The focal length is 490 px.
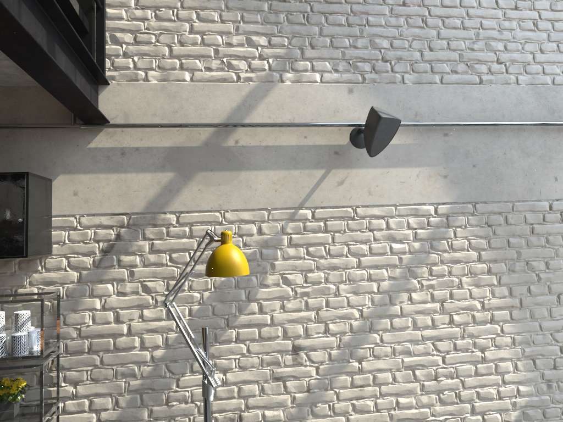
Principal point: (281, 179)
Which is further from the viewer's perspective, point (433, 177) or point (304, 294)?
point (433, 177)

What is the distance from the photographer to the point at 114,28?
292 centimetres

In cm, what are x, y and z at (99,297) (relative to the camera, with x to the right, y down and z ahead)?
(-103, 67, 276)

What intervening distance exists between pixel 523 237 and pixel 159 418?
2520 millimetres

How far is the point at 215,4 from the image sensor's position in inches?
119

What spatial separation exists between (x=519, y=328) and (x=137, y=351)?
237 centimetres

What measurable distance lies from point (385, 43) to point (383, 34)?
60 millimetres

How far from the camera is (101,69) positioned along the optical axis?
2837 mm

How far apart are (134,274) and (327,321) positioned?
1.17 m

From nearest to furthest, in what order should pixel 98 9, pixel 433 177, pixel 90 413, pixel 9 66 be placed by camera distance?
pixel 9 66 < pixel 90 413 < pixel 98 9 < pixel 433 177

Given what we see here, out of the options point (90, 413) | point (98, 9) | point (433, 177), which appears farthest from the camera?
point (433, 177)

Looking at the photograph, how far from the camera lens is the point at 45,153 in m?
2.79

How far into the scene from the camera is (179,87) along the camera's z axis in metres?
2.94

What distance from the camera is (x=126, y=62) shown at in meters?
2.91

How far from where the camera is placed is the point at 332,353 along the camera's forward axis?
2922 millimetres

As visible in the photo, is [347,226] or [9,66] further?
[347,226]

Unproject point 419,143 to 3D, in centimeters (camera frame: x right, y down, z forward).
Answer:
(89, -23, 314)

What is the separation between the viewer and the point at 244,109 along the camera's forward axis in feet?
9.81

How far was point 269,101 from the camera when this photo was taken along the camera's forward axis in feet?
9.91

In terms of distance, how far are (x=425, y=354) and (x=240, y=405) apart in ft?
3.83

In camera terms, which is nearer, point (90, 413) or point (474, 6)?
point (90, 413)

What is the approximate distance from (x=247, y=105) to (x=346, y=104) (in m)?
0.63

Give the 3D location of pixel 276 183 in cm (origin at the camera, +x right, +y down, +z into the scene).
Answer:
(-3, 3, 297)
